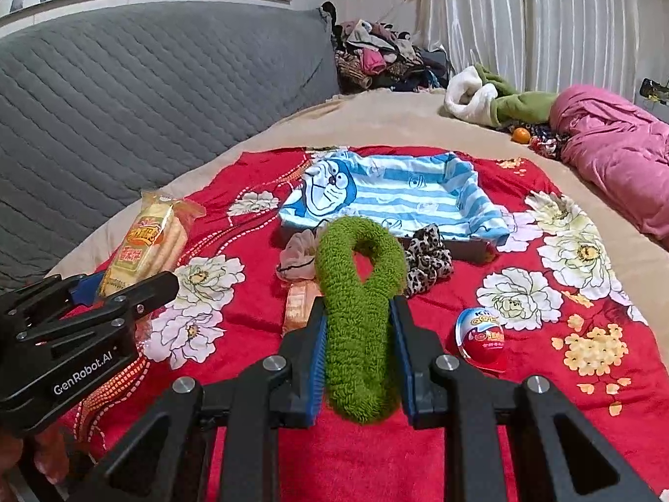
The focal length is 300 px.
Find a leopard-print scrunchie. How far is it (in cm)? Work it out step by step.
Pixel: (427, 260)
Edge pixels: (408, 237), (434, 284)
Apparent size = sqrt((434 - 408)**2 + (284 - 237)**2) = 54 px
Actual size ~ 6.6 cm
Distance = focal length * actual size / apparent size = 300 * 6.6 / 54 = 36.7 cm
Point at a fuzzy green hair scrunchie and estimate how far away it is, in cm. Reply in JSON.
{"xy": [358, 302], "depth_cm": 10.8}
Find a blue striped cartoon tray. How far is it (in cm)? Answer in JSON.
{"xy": [468, 198], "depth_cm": 48.9}
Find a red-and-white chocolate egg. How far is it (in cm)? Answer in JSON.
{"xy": [483, 339], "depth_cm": 24.9}
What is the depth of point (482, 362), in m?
0.248
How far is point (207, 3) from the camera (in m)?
0.826
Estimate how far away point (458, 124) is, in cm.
106.9
